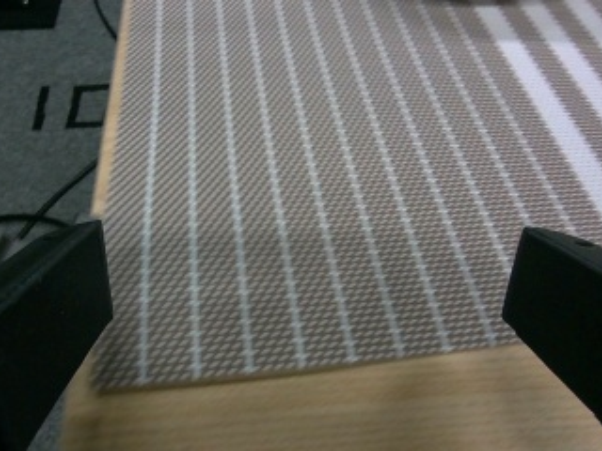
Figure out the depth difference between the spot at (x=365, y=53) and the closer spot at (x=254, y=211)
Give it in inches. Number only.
1.7
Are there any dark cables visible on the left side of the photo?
Yes, there are dark cables.
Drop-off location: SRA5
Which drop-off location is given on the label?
The drop-off location given is SRA5.
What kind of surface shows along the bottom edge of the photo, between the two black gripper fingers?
A light wooden surface
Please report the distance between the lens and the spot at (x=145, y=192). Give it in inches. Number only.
4.9
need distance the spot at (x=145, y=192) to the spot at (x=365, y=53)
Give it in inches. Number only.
4.1
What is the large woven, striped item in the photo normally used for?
It is normally used to cover and protect a surface.
